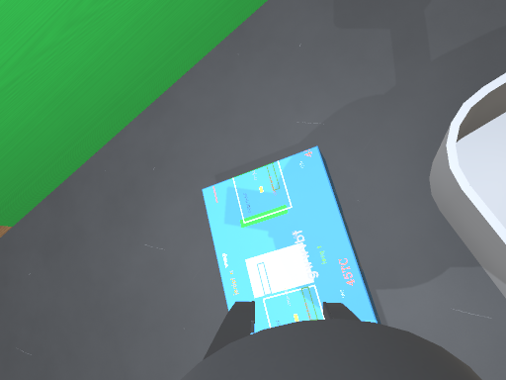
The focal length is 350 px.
Gripper needs to face the spot at pixel (503, 314). What's the shift across and up/down in inches?
right 5.4 inches, then down 1.3 inches
Gripper needs to face the spot at pixel (385, 9). What's the shift across and up/down in inches?
right 3.5 inches, then up 6.9 inches
Gripper needs to face the spot at pixel (426, 147). What's the shift across and up/down in inches?
right 4.2 inches, then up 2.6 inches
How far does the TCP still need to travel forward to reach the level of the box at (287, 242) in inches?
about 3.1 inches
